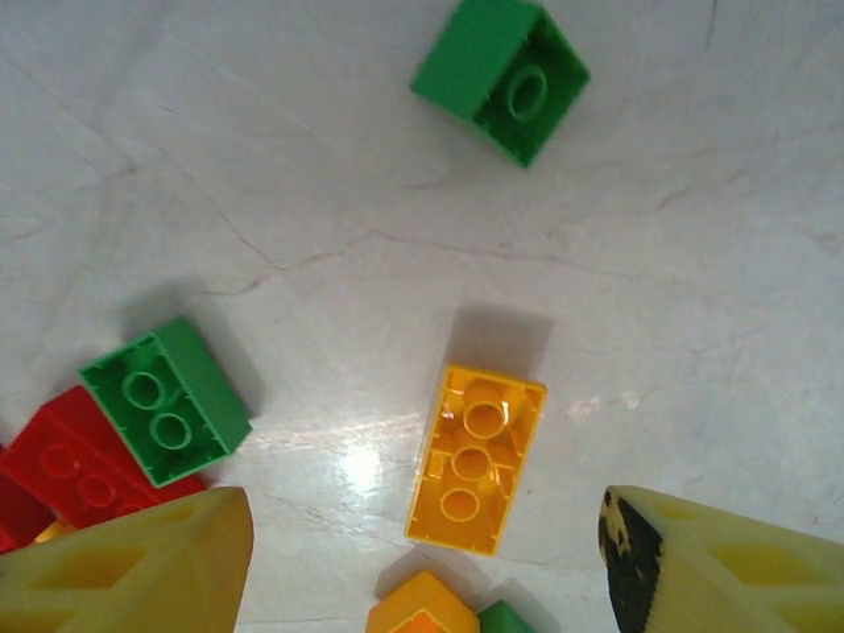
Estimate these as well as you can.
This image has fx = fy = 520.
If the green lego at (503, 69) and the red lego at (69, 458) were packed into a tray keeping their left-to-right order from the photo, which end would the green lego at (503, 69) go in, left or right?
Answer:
right
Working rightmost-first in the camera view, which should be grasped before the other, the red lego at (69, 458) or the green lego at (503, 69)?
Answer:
the green lego
